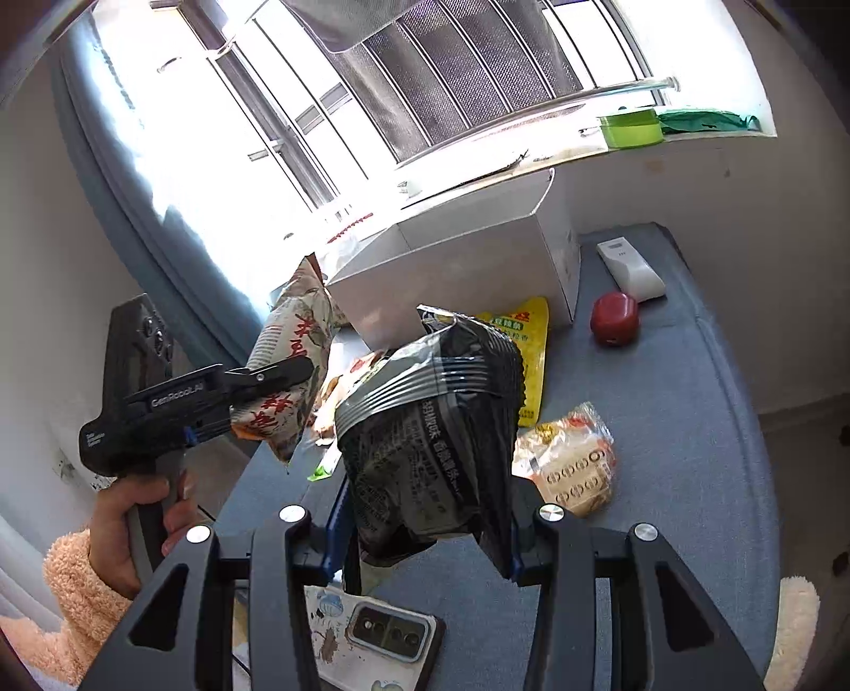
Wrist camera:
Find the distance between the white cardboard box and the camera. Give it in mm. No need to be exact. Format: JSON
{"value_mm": 277}
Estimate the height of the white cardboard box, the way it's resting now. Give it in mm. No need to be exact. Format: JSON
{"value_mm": 121}
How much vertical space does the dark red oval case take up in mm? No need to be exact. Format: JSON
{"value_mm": 27}
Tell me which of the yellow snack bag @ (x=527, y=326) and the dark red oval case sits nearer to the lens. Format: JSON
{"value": "dark red oval case"}
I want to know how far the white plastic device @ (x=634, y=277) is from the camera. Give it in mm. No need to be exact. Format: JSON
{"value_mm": 264}
